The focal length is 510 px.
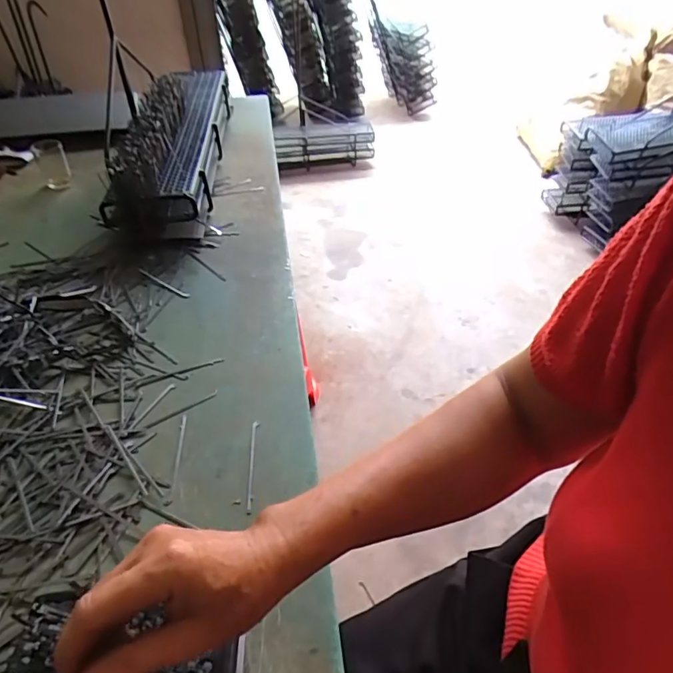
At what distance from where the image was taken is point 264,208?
3.070 ft

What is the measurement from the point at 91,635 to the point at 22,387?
457 mm

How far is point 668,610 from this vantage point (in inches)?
8.40

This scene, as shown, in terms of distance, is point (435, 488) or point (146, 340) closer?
point (435, 488)

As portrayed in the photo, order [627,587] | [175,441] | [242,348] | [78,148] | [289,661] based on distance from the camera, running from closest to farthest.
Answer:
[627,587] → [289,661] → [175,441] → [242,348] → [78,148]

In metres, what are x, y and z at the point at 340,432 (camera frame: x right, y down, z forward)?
(0.011, 0.246, 1.314)

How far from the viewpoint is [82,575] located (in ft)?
1.493

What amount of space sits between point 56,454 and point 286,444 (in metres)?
0.249

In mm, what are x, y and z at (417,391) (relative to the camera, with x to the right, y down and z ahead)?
(228, 155, 1440)

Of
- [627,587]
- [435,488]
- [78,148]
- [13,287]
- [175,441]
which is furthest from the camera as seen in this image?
[78,148]

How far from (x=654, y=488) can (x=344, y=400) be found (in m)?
1.186

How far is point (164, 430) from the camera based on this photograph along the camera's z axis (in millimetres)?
573

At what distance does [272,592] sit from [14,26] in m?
1.914

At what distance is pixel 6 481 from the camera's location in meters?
0.530

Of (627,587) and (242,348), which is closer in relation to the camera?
(627,587)

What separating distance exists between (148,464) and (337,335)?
108.9 centimetres

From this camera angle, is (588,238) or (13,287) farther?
(588,238)

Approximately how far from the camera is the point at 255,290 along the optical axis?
76.9 centimetres

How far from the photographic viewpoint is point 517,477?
37.5cm

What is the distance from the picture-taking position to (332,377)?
148.4cm

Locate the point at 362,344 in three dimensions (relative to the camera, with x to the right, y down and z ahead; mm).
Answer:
(81, 26, 1570)

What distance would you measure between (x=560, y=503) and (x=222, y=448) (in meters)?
0.362

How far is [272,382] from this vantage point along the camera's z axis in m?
0.634
